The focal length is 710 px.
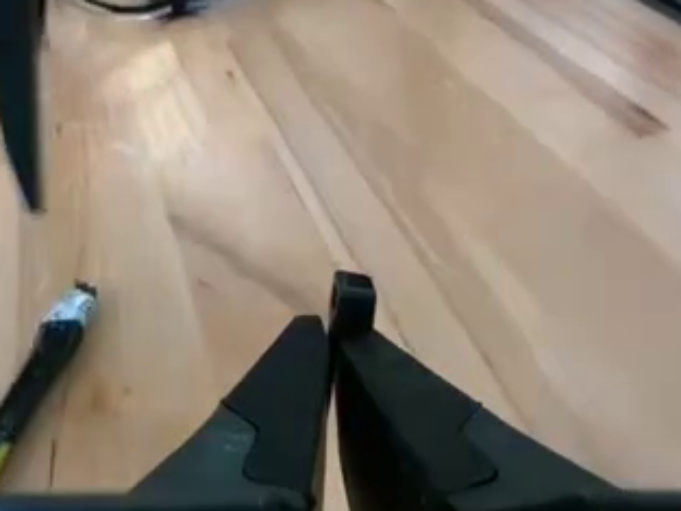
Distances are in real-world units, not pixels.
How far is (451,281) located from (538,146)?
0.08 metres

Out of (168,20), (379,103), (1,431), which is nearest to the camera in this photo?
(1,431)

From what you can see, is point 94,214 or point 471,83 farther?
point 471,83

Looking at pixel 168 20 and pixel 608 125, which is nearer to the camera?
pixel 608 125

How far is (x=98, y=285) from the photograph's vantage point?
0.720ft

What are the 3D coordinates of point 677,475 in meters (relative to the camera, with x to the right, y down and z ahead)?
(0.076, 0.050, 0.171)

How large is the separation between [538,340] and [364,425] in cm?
12.8

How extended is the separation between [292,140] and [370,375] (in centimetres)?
20.4

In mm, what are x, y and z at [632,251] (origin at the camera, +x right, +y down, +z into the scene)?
(88, -2, 226)

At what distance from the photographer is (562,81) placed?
0.30 meters

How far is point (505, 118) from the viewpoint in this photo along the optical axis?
0.928 feet

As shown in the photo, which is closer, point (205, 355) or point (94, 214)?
point (205, 355)

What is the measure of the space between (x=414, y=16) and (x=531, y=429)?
24.1cm

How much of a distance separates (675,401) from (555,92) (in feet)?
0.50

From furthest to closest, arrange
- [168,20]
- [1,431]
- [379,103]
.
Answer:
1. [168,20]
2. [379,103]
3. [1,431]

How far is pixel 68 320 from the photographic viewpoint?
0.20m

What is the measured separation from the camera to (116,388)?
7.49 inches

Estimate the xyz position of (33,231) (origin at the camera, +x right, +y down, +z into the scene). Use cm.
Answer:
(-10.9, -0.8, 24.1)

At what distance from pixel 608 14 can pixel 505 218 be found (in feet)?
0.55

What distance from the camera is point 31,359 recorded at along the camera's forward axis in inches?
7.66

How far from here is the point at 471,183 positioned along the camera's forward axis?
253mm

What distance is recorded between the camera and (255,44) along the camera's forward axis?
0.34 meters

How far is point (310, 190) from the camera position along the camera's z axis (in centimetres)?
25.3
